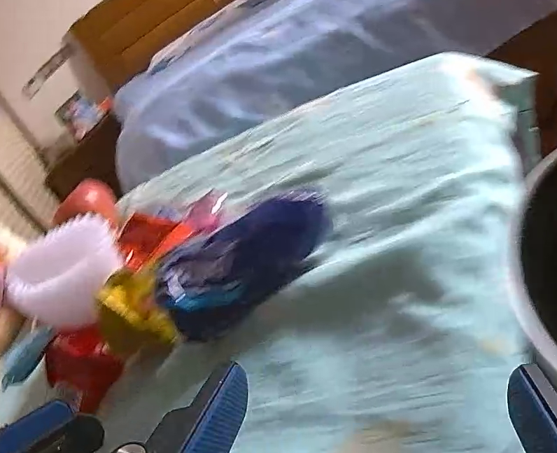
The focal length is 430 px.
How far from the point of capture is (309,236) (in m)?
0.23

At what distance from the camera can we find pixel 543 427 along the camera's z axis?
7.3 centimetres

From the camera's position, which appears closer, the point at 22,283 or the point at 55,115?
the point at 22,283

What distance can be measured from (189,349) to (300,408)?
0.10m

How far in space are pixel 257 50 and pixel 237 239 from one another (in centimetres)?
49.4

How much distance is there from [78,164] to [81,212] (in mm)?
1883

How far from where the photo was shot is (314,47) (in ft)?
2.00

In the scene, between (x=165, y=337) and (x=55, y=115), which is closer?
(x=165, y=337)

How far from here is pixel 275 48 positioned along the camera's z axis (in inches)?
24.40

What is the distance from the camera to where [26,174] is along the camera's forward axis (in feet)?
6.29

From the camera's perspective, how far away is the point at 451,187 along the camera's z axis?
206 mm

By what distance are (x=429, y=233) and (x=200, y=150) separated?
0.45 meters

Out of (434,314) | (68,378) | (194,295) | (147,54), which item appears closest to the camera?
(434,314)

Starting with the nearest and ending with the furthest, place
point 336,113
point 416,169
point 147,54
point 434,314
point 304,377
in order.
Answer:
point 434,314, point 304,377, point 416,169, point 336,113, point 147,54

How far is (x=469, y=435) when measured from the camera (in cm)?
11.5

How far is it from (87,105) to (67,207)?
2007mm

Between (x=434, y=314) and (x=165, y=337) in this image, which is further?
(x=165, y=337)

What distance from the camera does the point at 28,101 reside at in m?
2.17

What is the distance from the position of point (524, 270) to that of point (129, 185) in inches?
24.80

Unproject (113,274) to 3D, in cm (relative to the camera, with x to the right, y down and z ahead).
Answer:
(-10.5, 2.8, 25.6)

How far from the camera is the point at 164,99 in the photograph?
0.66m

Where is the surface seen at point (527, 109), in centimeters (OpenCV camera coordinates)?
(26.4, -13.3, 40.0)

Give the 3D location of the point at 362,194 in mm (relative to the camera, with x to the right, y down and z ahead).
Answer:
(49, -19, 253)
